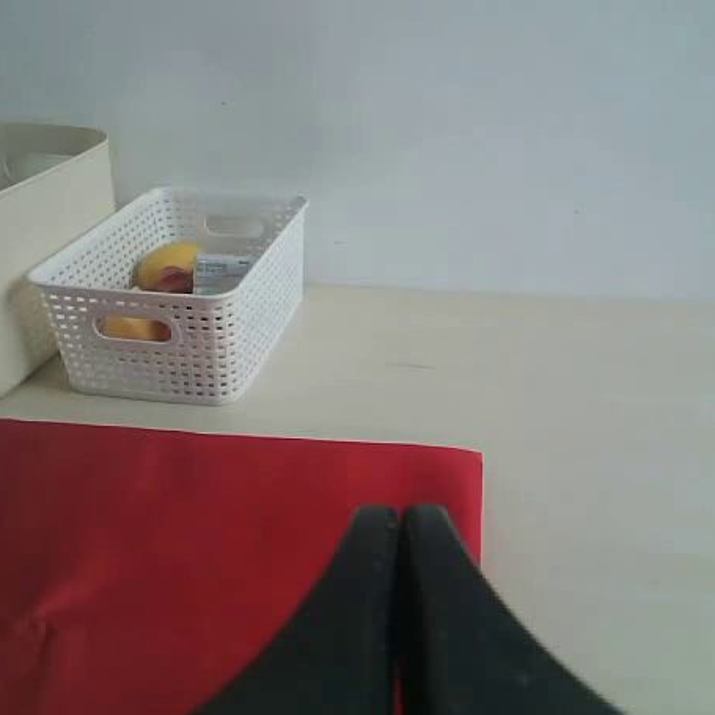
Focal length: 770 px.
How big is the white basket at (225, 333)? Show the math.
Physical span ≈ 21.2 cm
Opposite edges: (34, 283), (297, 305)
Span in pixels = √((297 − 34)² + (305 − 283)²) = 264 px
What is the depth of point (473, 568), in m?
0.095
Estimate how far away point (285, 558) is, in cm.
40.4
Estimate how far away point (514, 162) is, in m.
0.652
